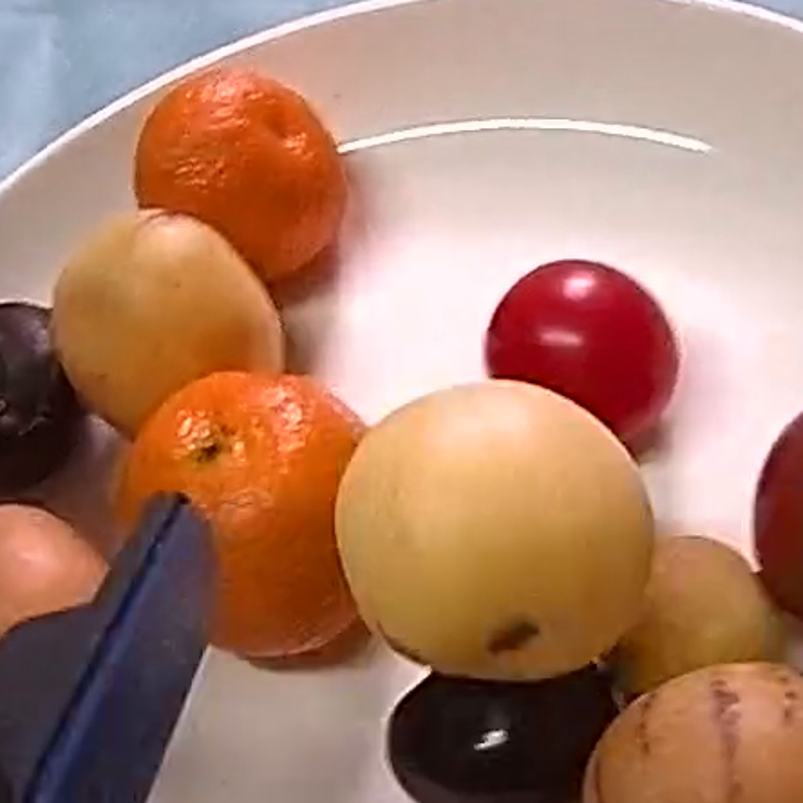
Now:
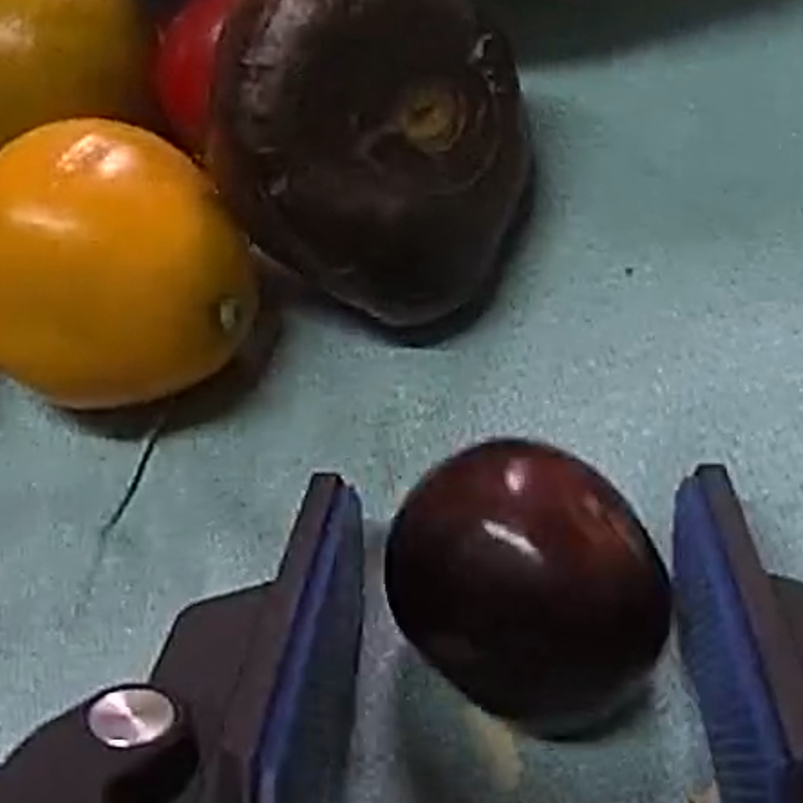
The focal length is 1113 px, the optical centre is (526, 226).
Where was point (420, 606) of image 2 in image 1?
on the gripper
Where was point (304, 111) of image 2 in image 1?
out of view
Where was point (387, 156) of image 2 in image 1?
out of view
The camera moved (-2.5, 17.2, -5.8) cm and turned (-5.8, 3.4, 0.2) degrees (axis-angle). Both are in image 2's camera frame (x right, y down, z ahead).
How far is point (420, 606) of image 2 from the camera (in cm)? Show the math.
Match in image 1: it moves with the camera, so can't triangulate
Estimated depth ≈ 10.6 cm
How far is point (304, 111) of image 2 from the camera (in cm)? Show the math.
Match in image 1: out of view, so can't triangulate
Estimated depth ≈ 13.0 cm
